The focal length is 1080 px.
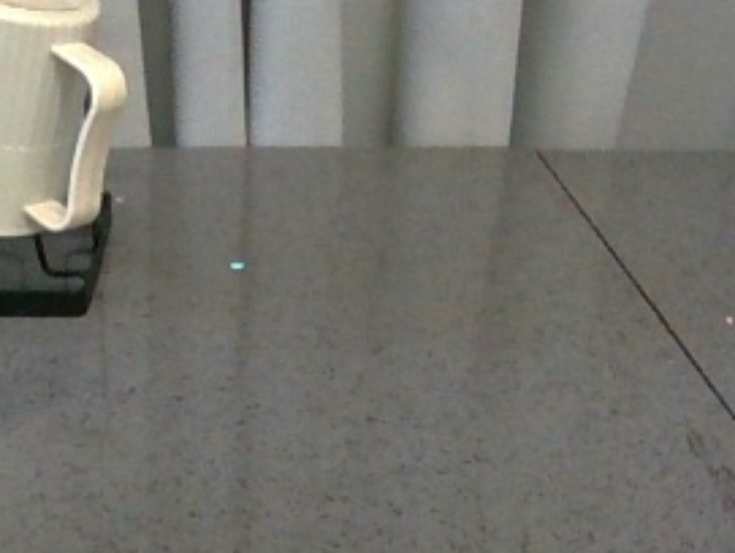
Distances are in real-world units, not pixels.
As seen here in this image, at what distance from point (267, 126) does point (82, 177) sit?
1.013 feet

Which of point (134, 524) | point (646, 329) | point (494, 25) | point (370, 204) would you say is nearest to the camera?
point (134, 524)

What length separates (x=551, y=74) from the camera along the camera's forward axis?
29.04 inches

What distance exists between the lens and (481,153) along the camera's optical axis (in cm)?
72.3

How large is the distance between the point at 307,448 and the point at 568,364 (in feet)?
0.428

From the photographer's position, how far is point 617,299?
53.6cm

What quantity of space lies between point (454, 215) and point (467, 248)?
0.156 ft

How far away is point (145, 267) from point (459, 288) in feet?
0.510

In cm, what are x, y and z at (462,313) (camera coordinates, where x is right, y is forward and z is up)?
(4.2, 51.5, -1.8)

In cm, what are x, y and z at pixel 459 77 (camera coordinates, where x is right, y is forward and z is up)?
(5.6, 72.4, 12.6)

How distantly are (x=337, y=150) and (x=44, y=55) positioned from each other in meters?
0.319

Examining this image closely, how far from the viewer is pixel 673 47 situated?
75.2 cm

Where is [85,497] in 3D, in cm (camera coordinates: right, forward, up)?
(-9.8, 36.5, -7.7)

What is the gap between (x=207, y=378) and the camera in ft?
1.461

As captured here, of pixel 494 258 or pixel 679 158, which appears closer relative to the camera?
pixel 494 258

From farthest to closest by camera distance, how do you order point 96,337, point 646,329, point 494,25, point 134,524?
point 494,25, point 646,329, point 96,337, point 134,524

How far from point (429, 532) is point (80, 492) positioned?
0.122 meters

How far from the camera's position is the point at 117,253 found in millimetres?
557

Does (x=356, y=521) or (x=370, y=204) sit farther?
(x=370, y=204)

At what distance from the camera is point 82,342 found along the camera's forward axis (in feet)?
1.525

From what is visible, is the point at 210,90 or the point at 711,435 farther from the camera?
the point at 210,90

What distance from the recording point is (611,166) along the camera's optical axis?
0.711 metres

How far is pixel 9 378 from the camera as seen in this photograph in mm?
434
